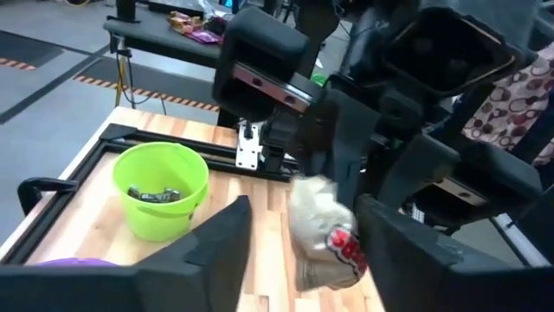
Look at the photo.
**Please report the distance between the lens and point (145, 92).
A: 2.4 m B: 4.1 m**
A

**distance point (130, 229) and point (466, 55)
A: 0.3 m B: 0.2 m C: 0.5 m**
C

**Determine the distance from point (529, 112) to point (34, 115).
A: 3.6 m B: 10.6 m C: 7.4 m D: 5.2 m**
A

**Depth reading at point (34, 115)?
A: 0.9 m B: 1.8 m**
B

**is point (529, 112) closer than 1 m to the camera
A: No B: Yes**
A

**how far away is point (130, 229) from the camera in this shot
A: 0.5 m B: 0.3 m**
A

